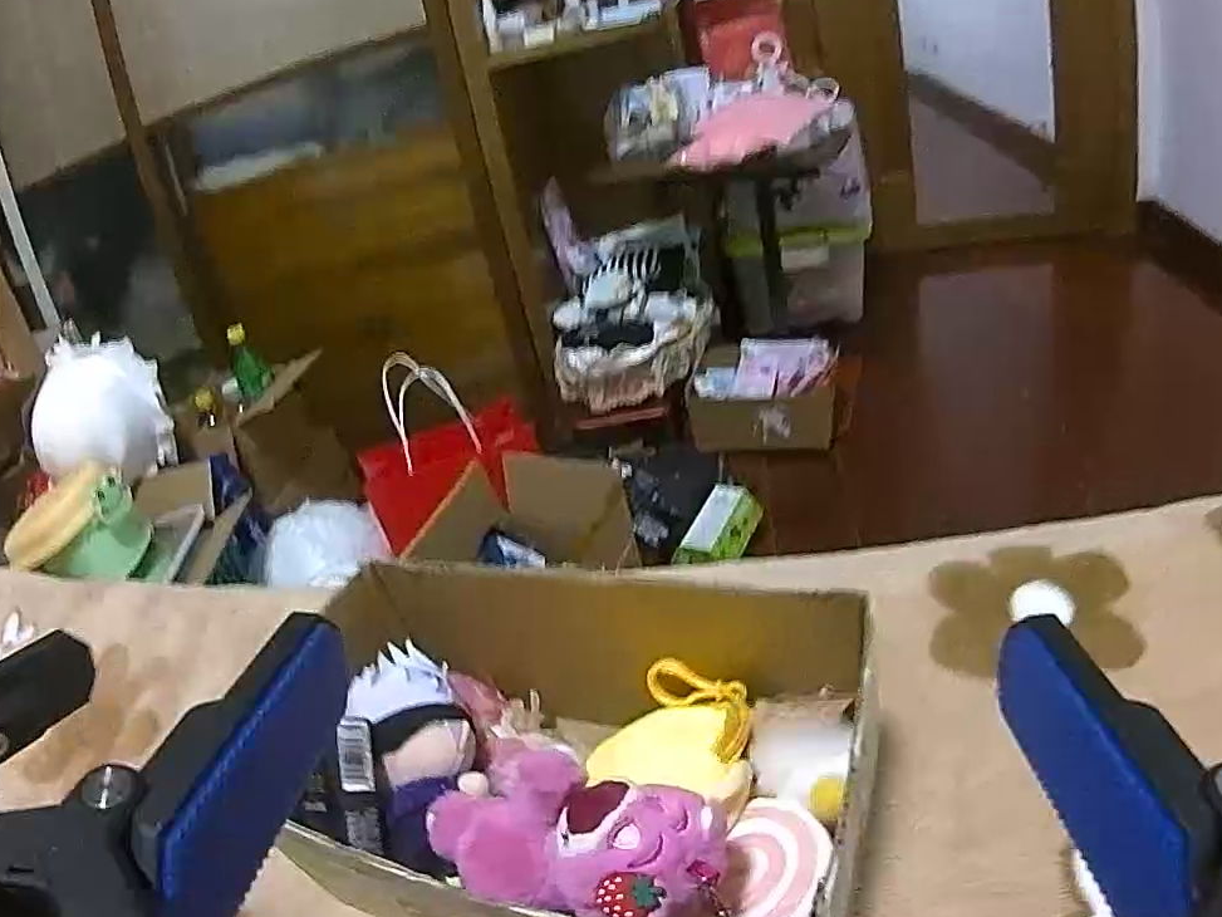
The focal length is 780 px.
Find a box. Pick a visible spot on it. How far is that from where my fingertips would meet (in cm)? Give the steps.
Where the fingertips would meet: pixel (680, 611), depth: about 12.9 cm
Box: pixel (568, 506), depth: about 89.6 cm
Forward = object depth - fingertip depth = 89.6 - 12.9 = 76.7 cm
Right of the fingertips: about -12.5 cm
Down from the fingertips: about 9.1 cm
Distance = sqrt(forward^2 + right^2 + down^2) = sqrt(76.7^2 + (-12.5)^2 + 9.1^2) = 78.2 cm
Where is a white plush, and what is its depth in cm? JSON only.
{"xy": [101, 410], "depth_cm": 86.2}
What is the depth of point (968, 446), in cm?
125.7
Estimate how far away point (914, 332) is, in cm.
161.4
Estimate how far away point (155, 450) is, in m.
0.96
